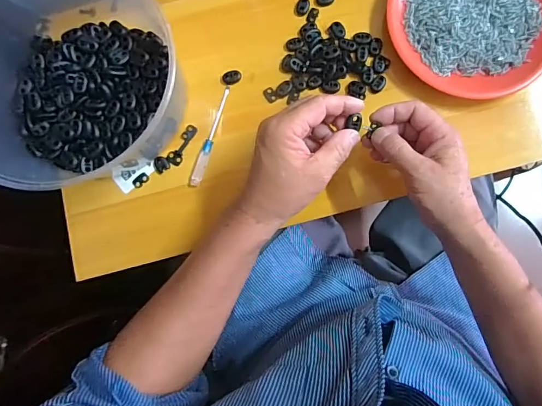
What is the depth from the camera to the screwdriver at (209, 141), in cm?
45.8
